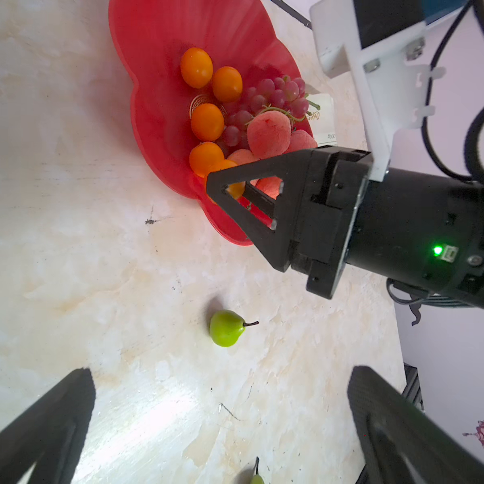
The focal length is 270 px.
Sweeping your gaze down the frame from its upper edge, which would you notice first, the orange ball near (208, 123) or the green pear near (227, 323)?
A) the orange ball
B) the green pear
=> A
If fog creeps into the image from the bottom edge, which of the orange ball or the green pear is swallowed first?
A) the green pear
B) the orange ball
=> A
